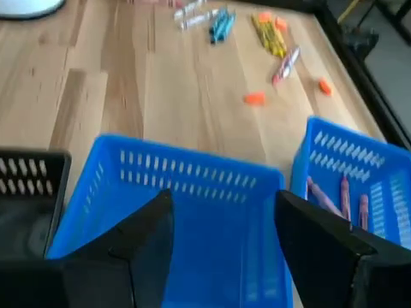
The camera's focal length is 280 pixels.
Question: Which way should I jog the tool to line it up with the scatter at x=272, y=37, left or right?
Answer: right

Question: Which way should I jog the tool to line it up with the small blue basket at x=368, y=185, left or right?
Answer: right

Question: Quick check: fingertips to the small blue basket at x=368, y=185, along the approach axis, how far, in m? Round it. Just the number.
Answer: 0.18

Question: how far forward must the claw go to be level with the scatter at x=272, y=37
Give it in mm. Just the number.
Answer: 385

